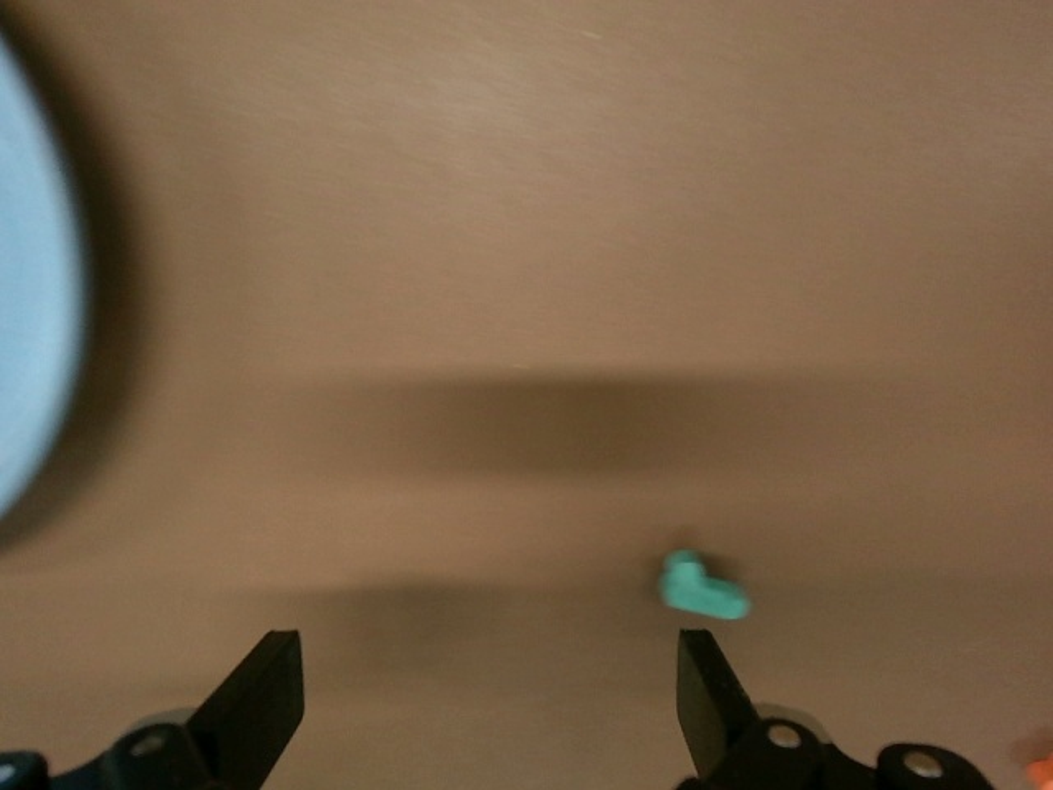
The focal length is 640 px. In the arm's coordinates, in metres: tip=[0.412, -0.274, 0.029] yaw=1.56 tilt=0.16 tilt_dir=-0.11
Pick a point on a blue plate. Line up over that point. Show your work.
Blue plate: pixel (53, 344)
Going straight down, the gripper lands at: (500, 569)
Offset right in the image ~ -0.110 m
Offset up in the image ~ 0.077 m
Image right, in the arm's axes = (cos(yaw), sin(yaw)) = (cos(1.56), sin(1.56)) = (0.011, 1.000)
Image up, in the arm's axes = (-sin(yaw), cos(yaw)) = (-1.000, 0.011)
Move = offset right * image right + offset up * image up = -0.110 * (0.011, 1.000) + 0.077 * (-1.000, 0.011) = (-0.078, -0.109) m
Target = tip + move = (0.412, -0.274) + (-0.078, -0.109) = (0.334, -0.383) m
Distance to move = sqrt((-0.078)**2 + (-0.109)**2) = 0.134 m
Lined up before the move (within 0.02 m)? 0.134 >= 0.02, so no
